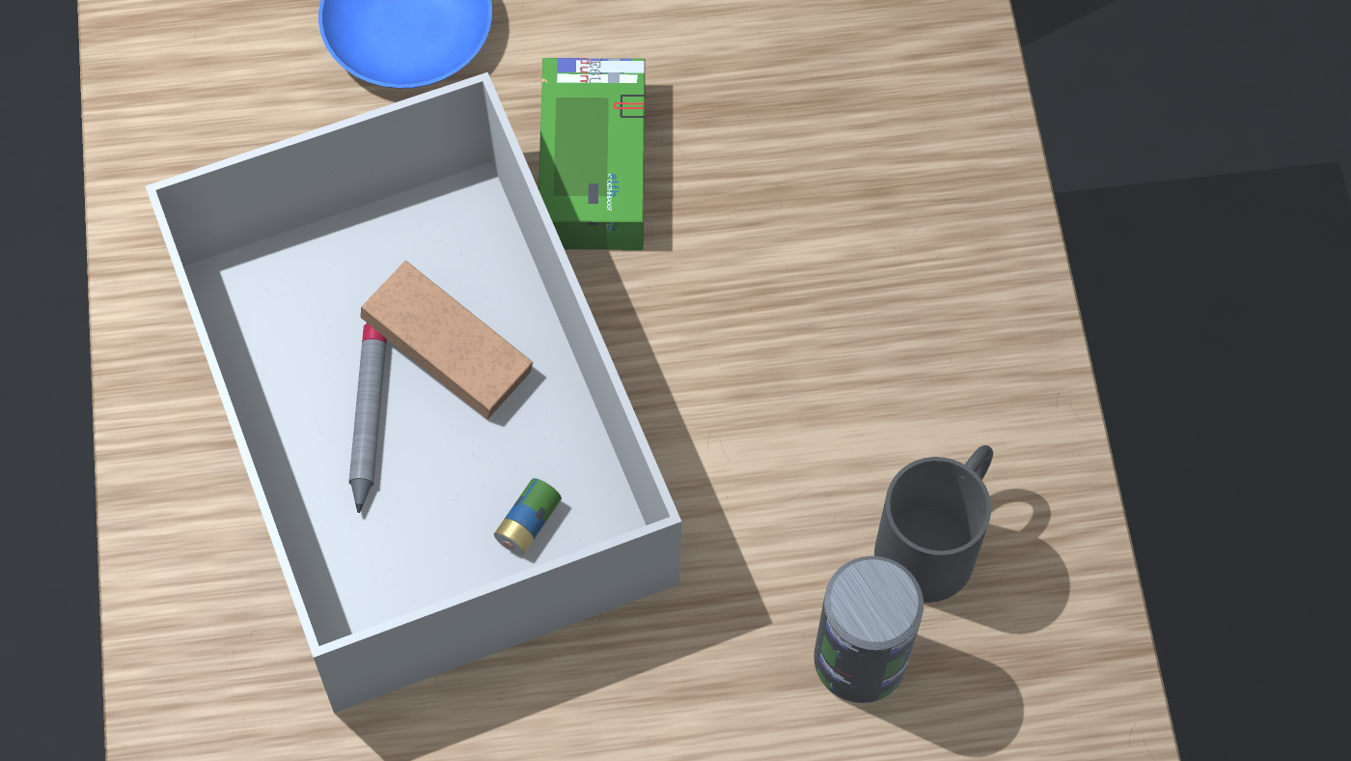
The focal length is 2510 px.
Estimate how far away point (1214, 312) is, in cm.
266.6
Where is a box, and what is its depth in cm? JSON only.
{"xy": [446, 339], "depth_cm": 183.4}
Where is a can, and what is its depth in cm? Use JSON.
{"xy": [868, 629], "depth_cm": 165.0}
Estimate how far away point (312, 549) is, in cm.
179.7
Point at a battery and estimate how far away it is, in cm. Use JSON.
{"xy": [527, 516], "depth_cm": 178.2}
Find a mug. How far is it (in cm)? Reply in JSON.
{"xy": [937, 521], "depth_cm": 181.0}
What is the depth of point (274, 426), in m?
1.84
